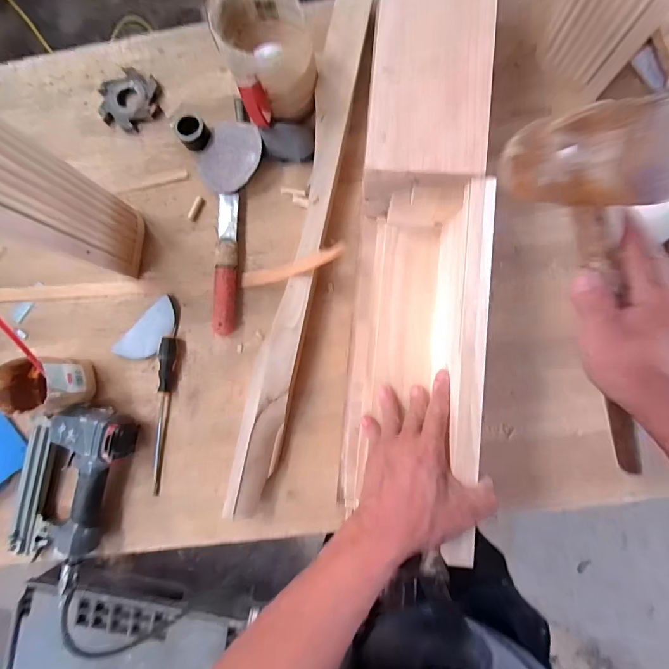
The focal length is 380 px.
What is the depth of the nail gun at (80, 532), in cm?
54.7
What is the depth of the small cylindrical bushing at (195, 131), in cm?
59.4
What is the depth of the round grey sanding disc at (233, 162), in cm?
58.2
